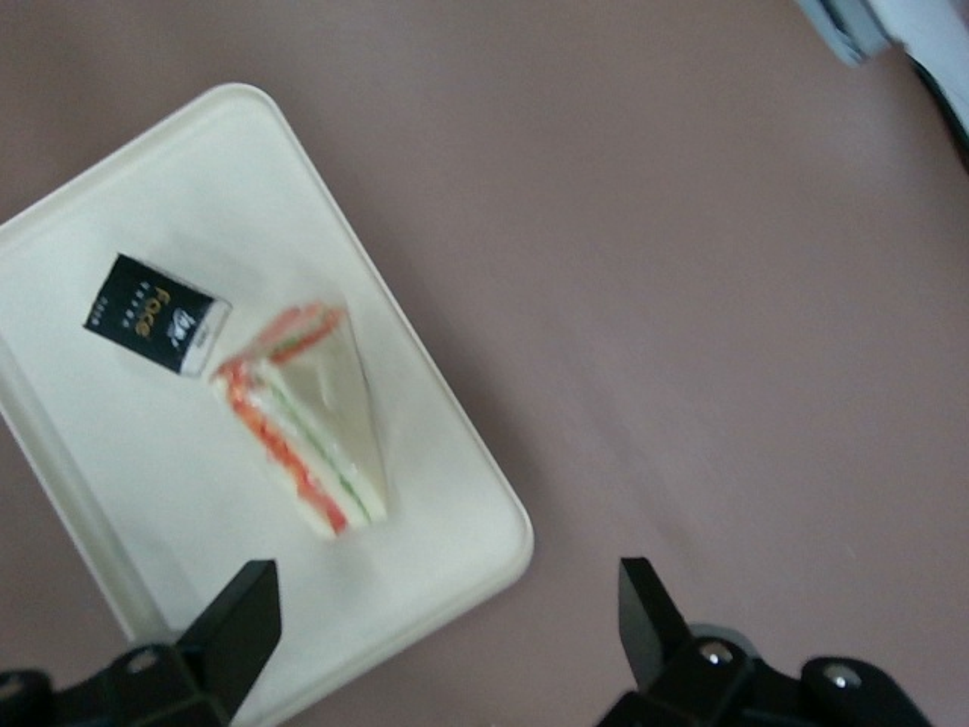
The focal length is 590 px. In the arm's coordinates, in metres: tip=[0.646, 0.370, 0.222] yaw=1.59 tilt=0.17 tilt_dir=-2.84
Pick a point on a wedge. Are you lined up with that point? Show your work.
Wedge: at (308, 418)
Going straight down, the gripper lands at: (496, 458)
Offset right in the image ≈ -0.095 m
Offset up in the image ≈ 0.032 m
Image right, in the arm's axes = (cos(yaw), sin(yaw)) = (cos(1.59), sin(1.59)) = (-0.019, 1.000)
Image up, in the arm's axes = (-sin(yaw), cos(yaw)) = (-1.000, -0.019)
Move = offset right × image right + offset up × image up = -0.095 × (-0.019, 1.000) + 0.032 × (-1.000, -0.019) = (-0.030, -0.096) m
Goal = tip + move = (0.646, 0.370) + (-0.030, -0.096) = (0.616, 0.274) m
Length of the move = √((-0.030)² + (-0.096)²) = 0.101 m
Lined up (within 0.02 m)? 0.101 ≥ 0.02, so no
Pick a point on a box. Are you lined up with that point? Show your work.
Box: at (155, 314)
Going straight down, the gripper lands at: (496, 458)
Offset right in the image ≈ -0.212 m
Offset up in the image ≈ 0.097 m
Image right, in the arm's axes = (cos(yaw), sin(yaw)) = (cos(1.59), sin(1.59)) = (-0.019, 1.000)
Image up, in the arm's axes = (-sin(yaw), cos(yaw)) = (-1.000, -0.019)
Move = offset right × image right + offset up × image up = -0.212 × (-0.019, 1.000) + 0.097 × (-1.000, -0.019) = (-0.093, -0.214) m
Goal = tip + move = (0.646, 0.370) + (-0.093, -0.214) = (0.553, 0.156) m
Length of the move = √((-0.093)² + (-0.214)²) = 0.233 m
Lined up (within 0.02 m)? 0.233 ≥ 0.02, so no
